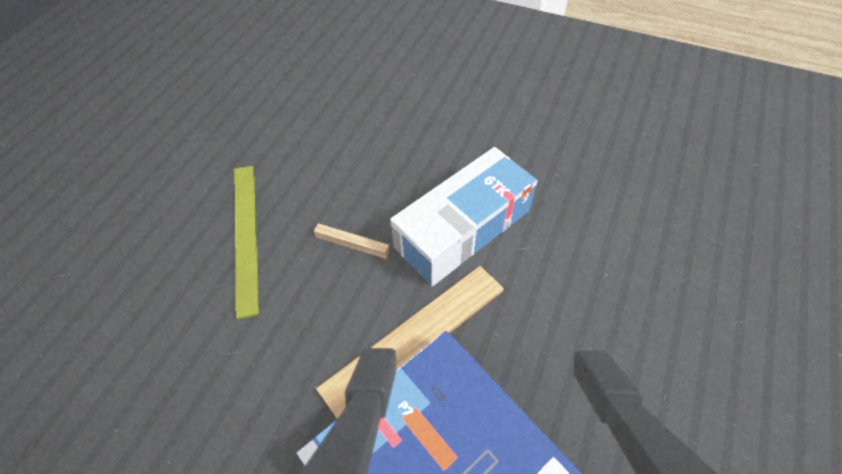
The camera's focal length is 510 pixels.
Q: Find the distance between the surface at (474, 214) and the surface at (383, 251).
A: ~8.8 cm.
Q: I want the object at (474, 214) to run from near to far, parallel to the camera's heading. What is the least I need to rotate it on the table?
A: ~52°.
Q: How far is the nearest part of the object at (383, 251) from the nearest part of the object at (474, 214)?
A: ~0.5 cm.
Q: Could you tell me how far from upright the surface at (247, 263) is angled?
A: ~90°.
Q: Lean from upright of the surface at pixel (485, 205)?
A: ~90°.
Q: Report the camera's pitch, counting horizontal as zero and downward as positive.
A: ~56°.
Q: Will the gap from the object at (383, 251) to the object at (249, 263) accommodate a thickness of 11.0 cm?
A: No.
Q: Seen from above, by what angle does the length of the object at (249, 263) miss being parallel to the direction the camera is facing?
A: ~10°.
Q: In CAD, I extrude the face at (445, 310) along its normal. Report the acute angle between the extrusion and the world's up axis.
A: ~0°.
